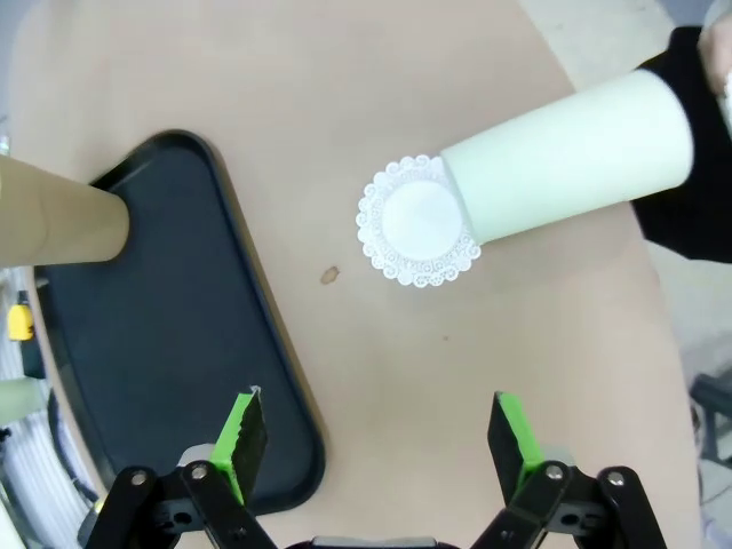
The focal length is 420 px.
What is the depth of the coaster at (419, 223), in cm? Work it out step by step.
True span ≈ 9.4 cm
Edge pixels: (386, 168), (436, 285)
Apparent span = √((436 - 386)² + (285 - 168)²) = 127 px
Distance = focal length · true span / apparent span = 420 · 9.4 / 127 = 31.1 cm
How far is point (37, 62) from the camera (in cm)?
41.6
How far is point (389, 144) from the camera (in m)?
0.30
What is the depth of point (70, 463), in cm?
59.2
